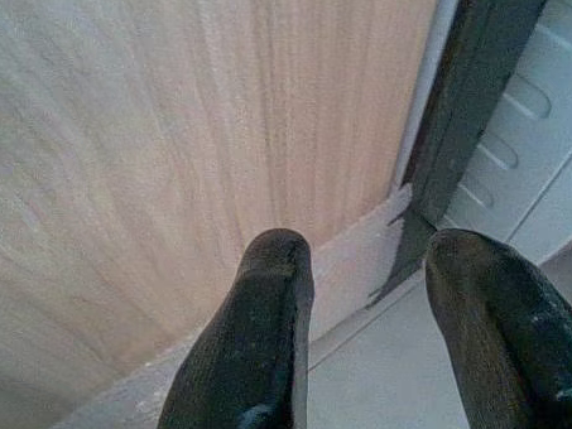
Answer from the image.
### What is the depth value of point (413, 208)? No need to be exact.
49 cm

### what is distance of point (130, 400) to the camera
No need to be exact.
39 cm

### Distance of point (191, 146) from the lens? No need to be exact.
25 cm

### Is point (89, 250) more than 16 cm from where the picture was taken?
yes

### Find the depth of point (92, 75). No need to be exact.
19 cm

